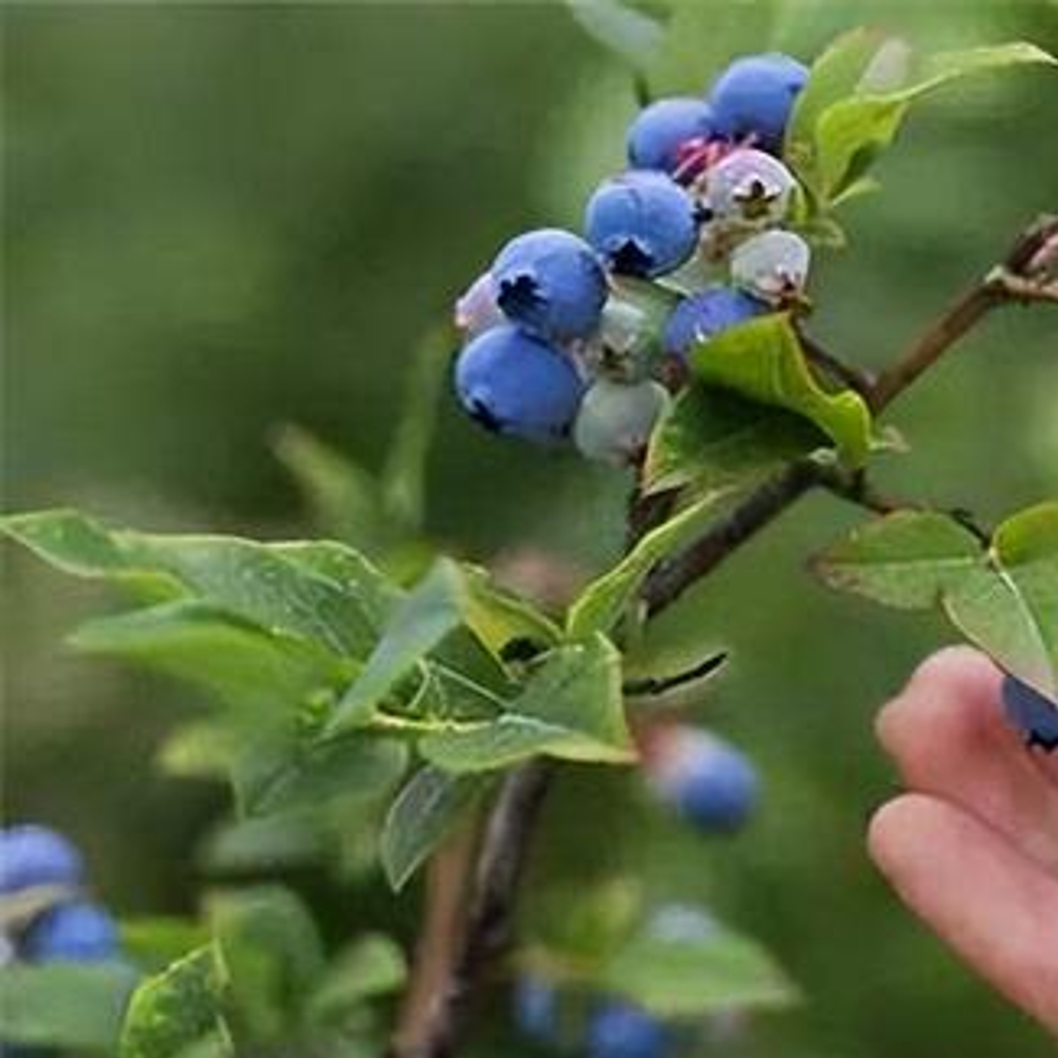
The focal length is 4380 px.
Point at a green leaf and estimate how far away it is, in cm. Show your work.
Location: (545, 717)
Opposite edges: (431, 763), (620, 685)
Size in pixels = √((620 − 431)² + (763 − 685)²) = 204 px
Real size ≈ 2.9 cm
Depth = focal length × real size ÷ size in pixels = 4380 × 2.9 ÷ 204 = 62.3 cm
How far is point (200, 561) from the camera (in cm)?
62.4
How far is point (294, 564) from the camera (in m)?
0.637
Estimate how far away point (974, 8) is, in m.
0.758
